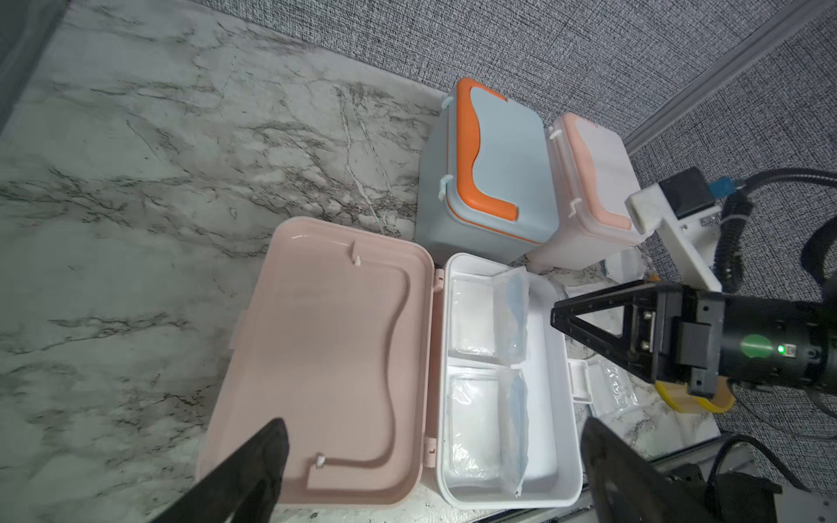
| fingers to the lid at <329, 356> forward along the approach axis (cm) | 13.7 |
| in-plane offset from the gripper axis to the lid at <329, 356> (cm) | left: 8.7, down: 9.8 |
